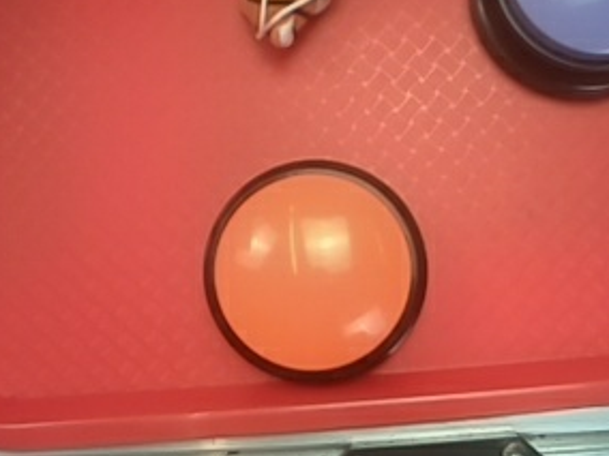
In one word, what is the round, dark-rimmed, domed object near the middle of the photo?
button
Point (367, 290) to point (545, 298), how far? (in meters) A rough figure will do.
0.08 m
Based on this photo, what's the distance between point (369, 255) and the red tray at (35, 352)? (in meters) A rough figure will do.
0.14 m
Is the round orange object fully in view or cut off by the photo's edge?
fully in view
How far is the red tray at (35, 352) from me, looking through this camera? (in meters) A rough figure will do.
0.29 m
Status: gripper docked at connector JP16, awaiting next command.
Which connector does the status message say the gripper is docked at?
JP16
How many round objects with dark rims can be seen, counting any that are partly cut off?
two
